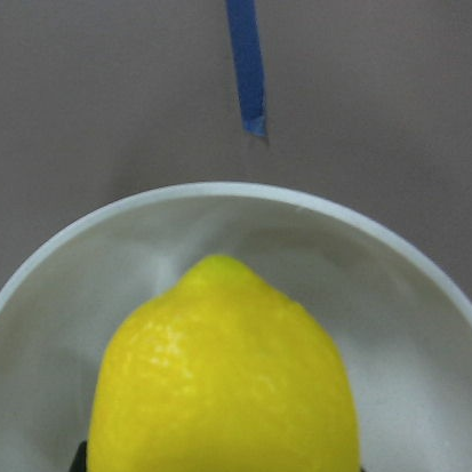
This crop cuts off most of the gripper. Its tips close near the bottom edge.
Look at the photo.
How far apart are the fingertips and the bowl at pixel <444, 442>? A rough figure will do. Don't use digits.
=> eight centimetres
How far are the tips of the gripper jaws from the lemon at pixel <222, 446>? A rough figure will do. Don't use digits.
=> five centimetres
